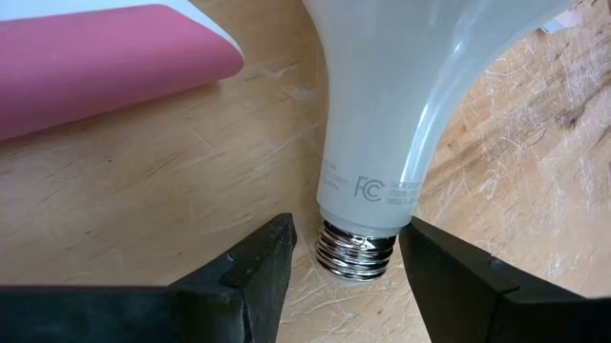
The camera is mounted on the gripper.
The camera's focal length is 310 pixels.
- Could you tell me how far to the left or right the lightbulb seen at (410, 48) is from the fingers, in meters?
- Best guess: 0.016 meters right.
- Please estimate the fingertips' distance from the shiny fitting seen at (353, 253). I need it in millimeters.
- 14 millimeters.
